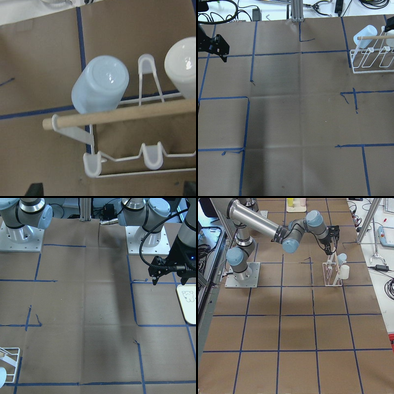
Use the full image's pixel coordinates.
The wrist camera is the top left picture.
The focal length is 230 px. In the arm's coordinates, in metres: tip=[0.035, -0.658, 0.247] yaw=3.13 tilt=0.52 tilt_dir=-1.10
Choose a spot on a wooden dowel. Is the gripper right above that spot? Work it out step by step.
Wooden dowel: pixel (148, 113)
Where the gripper would land: (142, 187)
Offset right in the picture ≈ 0.028 m
Offset up in the picture ≈ 0.073 m
Picture right, in the arm's axes = (cos(yaw), sin(yaw)) = (cos(3.13), sin(3.13)) = (-1.000, 0.012)
Picture up, in the arm's axes = (-sin(yaw), cos(yaw)) = (-0.012, -1.000)
Move = offset right * picture right + offset up * picture up = 0.028 * (-1.000, 0.012) + 0.073 * (-0.012, -1.000) = (-0.029, -0.073) m
Goal = tip + move = (0.035, -0.658) + (-0.029, -0.073) = (0.006, -0.731) m
Distance to move = sqrt((-0.029)^2 + (-0.073)^2) = 0.079 m
Lined up (within 0.02 m)? 0.079 >= 0.02, so no
